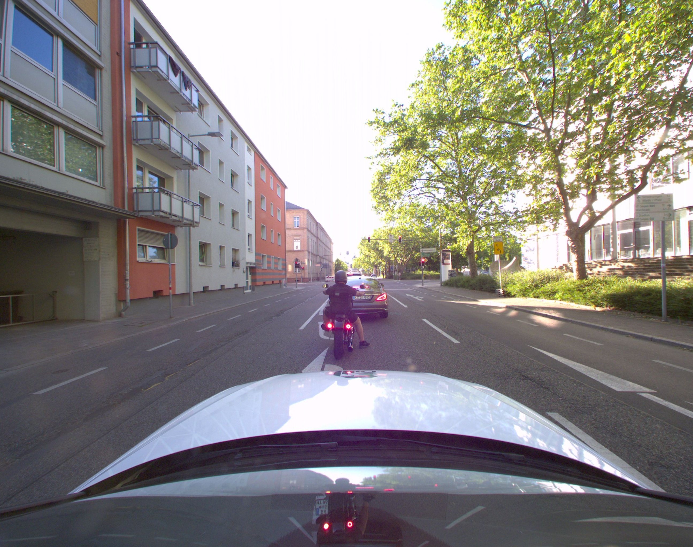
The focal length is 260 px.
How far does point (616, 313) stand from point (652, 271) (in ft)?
31.5

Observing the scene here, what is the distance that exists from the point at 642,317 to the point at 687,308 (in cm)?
92

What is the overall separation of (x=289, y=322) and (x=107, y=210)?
6697 mm

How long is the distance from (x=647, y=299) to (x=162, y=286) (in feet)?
58.1

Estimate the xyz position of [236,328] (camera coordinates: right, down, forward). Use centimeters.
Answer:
(-347, 167, 782)

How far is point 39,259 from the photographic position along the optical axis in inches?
358

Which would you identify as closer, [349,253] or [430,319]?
[430,319]

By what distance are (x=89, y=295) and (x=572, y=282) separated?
18.3m

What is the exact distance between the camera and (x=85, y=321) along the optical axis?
8.62 meters

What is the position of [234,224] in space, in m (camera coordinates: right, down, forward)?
(-8.61, -3.45, 19.16)

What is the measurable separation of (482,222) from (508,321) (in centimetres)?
1493

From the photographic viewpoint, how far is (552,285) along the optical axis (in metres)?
11.9

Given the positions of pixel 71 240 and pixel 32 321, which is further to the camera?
pixel 71 240

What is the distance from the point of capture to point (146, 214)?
32.8ft

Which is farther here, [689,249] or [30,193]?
[689,249]

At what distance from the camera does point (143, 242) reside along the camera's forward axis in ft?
35.7

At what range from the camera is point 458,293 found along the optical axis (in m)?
18.0

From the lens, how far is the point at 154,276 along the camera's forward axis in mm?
10987

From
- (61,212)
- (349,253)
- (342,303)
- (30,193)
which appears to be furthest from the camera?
(349,253)

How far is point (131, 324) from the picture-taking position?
8.61 m

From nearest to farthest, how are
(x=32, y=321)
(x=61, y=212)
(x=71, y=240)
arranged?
(x=61, y=212)
(x=32, y=321)
(x=71, y=240)

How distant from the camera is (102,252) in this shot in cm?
894

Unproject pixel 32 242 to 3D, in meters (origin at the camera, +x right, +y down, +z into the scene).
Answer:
(-11.19, -1.01, 9.10)
